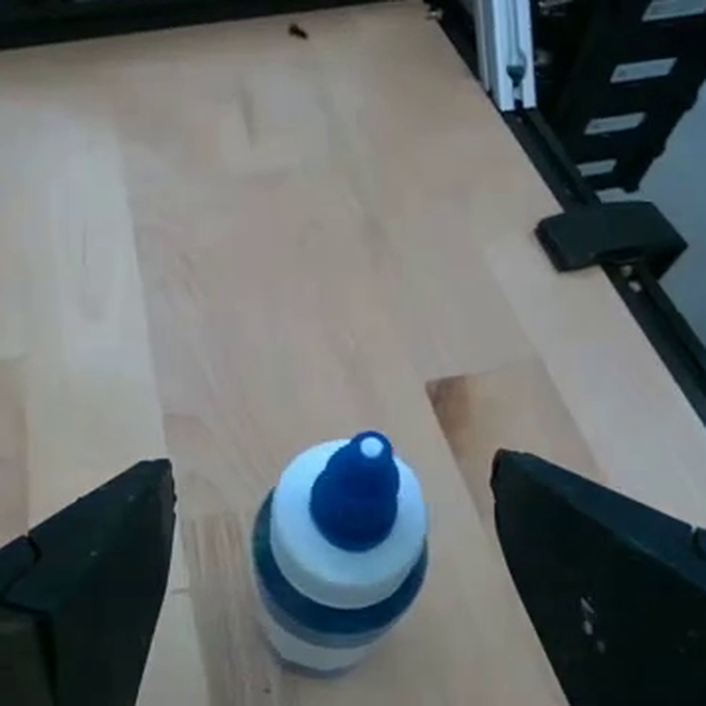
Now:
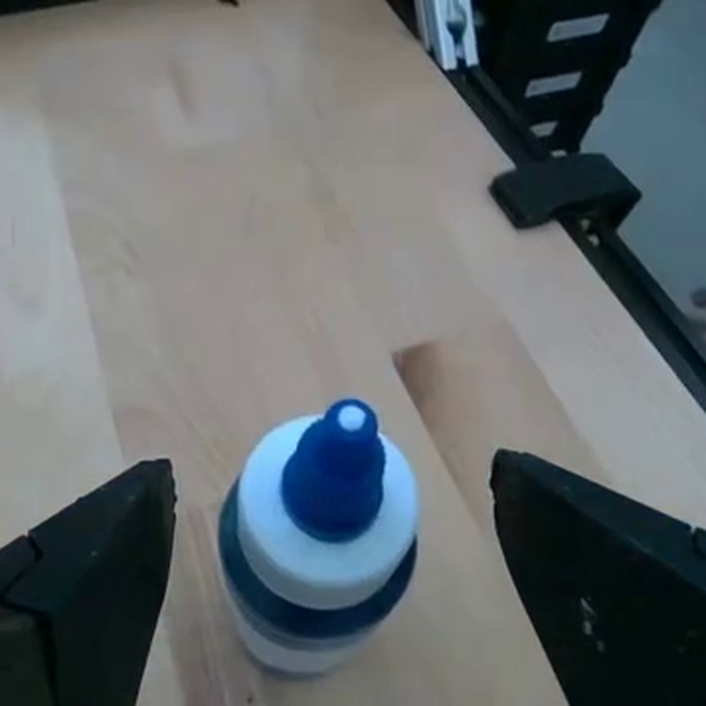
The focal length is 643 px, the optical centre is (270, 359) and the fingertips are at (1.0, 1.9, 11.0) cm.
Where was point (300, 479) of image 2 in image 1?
[326, 494]
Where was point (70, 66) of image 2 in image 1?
[147, 89]
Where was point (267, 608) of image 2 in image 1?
[292, 605]
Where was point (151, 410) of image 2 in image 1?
[198, 418]
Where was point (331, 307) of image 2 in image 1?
[371, 335]
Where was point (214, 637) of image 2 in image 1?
[239, 625]
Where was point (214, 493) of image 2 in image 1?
[250, 500]
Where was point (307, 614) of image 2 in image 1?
[328, 612]
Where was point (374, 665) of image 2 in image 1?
[388, 664]
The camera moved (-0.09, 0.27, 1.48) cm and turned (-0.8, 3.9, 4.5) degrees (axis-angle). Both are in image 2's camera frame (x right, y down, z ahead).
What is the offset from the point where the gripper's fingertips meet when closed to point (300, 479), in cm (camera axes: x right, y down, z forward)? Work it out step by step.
Same point in image 1: (326, 494)
Lens distortion: small
With the camera's turn undone = (326, 494) rotated by (0.8, -3.9, -4.5) degrees = (292, 481)
Shift in x = 292 - 300 = -8 px, too small to triangulate
Depth ≈ 8.5 cm
Right of the camera = (x - centre x) × depth / focal length = (300 - 270) × 8.5 / 643 = 0.4 cm
Down from the camera = (y - centre y) × depth / focal length = (479 - 359) × 8.5 / 643 = 1.6 cm
Offset = (right, down, depth) - fingertips = (0.4, 1.6, 8.5) - (1.0, 1.9, 11.0) = (-0.6, -0.3, -2.5) cm
Would the fingertips close on that exact spot? maybe
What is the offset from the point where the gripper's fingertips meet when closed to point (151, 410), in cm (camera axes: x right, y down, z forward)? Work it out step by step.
Same point in image 1: (198, 418)
Lens distortion: small
With the camera's turn undone = (198, 418) rotated by (0.8, -3.9, -4.5) degrees = (158, 417)
Shift in x = 158 - 151 = 7 px, too small to triangulate
Depth ≈ 18.9 cm
Right of the camera = (x - centre x) × depth / focal length = (151 - 270) × 18.9 / 643 = -3.5 cm
Down from the camera = (y - centre y) × depth / focal length = (410 - 359) × 18.9 / 643 = 1.5 cm
Offset = (right, down, depth) - fingertips = (-3.5, 1.5, 18.9) - (1.0, 1.9, 11.0) = (-4.5, -0.4, 7.9) cm
Would the fingertips close on that exact spot? no
